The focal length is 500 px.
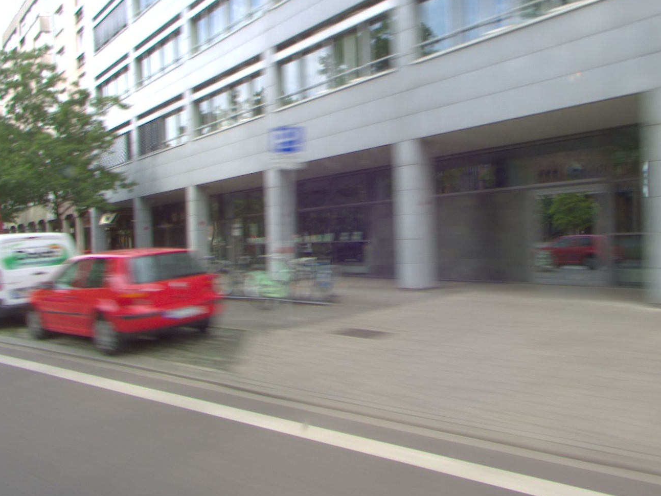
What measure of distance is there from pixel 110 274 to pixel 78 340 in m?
1.91

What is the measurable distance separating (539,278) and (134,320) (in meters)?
10.2

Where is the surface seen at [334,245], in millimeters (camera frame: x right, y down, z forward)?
(164, -105, 18818)

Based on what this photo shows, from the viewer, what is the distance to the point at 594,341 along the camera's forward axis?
6417 mm

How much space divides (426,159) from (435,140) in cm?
50

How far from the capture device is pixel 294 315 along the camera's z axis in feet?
31.7

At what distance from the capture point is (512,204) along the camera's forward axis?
42.9 ft

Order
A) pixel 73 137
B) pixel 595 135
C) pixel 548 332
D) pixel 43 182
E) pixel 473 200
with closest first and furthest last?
pixel 548 332, pixel 595 135, pixel 473 200, pixel 43 182, pixel 73 137

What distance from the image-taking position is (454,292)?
11.9 meters

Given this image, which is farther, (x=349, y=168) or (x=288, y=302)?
(x=349, y=168)

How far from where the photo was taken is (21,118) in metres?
24.0

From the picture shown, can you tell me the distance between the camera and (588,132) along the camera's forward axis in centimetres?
1145

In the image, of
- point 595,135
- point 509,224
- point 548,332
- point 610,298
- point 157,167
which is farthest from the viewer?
point 157,167

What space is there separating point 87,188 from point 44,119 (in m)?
4.61

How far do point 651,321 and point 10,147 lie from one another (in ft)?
75.2

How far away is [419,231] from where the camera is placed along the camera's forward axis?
12408 millimetres

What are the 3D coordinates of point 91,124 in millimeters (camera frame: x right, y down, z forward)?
(-9936, -4978, 22101)

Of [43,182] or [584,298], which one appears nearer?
[584,298]

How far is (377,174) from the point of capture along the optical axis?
61.8ft

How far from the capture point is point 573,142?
1307cm

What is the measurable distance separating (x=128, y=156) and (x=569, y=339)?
25751mm

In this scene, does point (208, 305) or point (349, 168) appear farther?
point (349, 168)

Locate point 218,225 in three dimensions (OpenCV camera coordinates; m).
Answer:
(-5.91, -1.16, 27.44)
